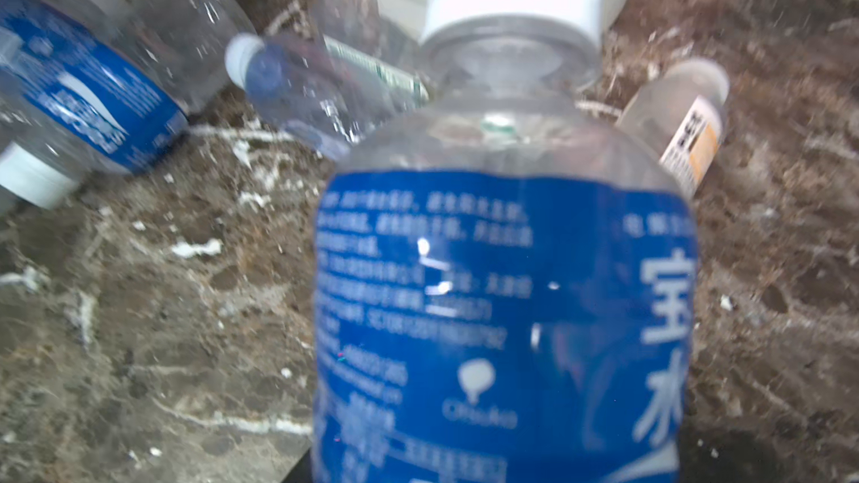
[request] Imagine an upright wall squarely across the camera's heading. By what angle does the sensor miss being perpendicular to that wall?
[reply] 21°.
